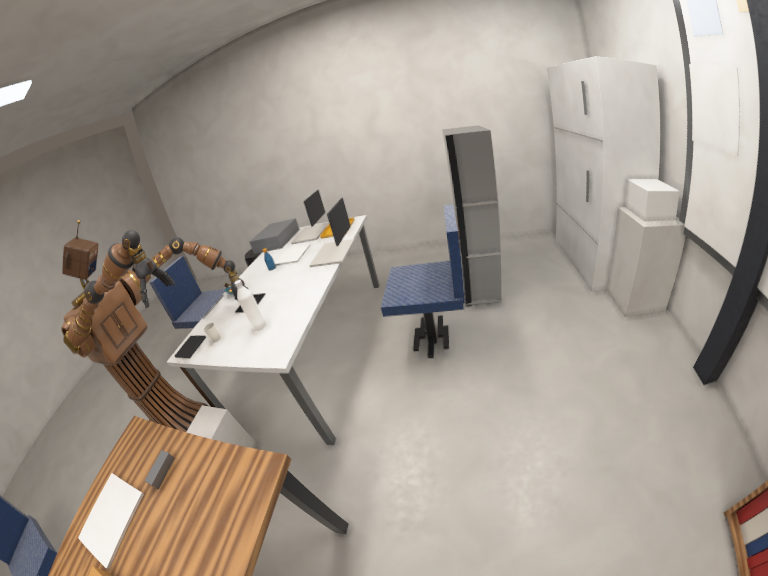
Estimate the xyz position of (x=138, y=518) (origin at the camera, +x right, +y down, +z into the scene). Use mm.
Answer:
(-855, 803, 616)

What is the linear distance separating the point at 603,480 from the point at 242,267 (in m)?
4.607

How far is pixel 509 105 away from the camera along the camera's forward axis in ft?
8.457

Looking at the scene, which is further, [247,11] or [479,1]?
[479,1]

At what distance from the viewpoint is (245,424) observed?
6.103 feet

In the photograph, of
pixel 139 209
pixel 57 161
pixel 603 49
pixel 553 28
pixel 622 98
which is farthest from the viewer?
pixel 139 209

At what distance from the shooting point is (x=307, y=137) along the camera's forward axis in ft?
10.060

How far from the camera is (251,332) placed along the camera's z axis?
1506 mm

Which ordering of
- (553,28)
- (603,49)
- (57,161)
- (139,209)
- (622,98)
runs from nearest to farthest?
1. (622,98)
2. (603,49)
3. (553,28)
4. (57,161)
5. (139,209)

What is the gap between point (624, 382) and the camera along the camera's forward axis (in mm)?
1449

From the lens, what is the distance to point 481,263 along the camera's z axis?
2.257 meters

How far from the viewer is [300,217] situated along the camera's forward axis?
3.626 m

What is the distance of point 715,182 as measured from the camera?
98.1 centimetres

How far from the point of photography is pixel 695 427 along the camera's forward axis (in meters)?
0.988

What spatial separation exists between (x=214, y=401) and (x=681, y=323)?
3.368 m

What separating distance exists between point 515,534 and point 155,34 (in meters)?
4.183

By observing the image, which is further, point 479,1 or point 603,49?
point 479,1

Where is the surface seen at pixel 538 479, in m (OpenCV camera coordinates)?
(0.755, 0.936, 1.181)

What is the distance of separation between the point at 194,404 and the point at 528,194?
3.631 meters

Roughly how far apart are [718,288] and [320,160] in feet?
12.440

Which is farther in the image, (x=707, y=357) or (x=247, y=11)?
(x=247, y=11)

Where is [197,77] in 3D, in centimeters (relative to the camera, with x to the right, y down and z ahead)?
(-229.2, -258.7, 269.8)

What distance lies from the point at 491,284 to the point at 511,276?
1.579 ft
